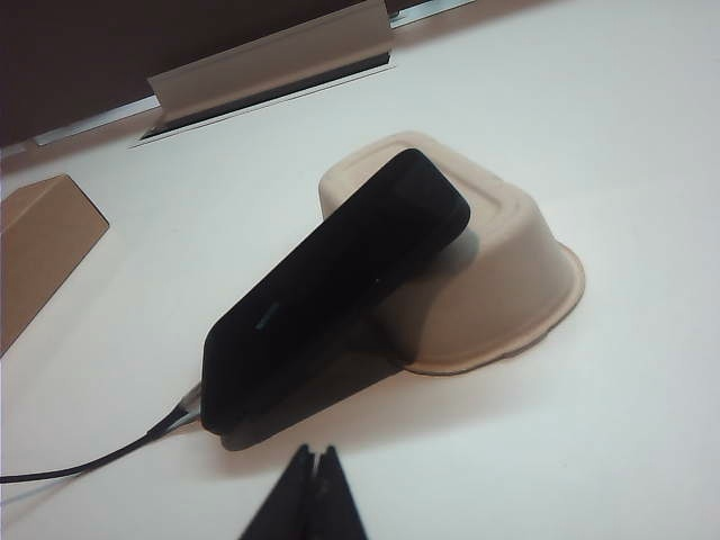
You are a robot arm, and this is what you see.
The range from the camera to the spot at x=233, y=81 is 0.753 m.
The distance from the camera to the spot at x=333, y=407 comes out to 0.254 m.
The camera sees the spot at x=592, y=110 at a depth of 0.380 m.
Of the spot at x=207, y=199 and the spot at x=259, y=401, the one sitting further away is the spot at x=207, y=199.
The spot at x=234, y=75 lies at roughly 0.747 m from the camera.
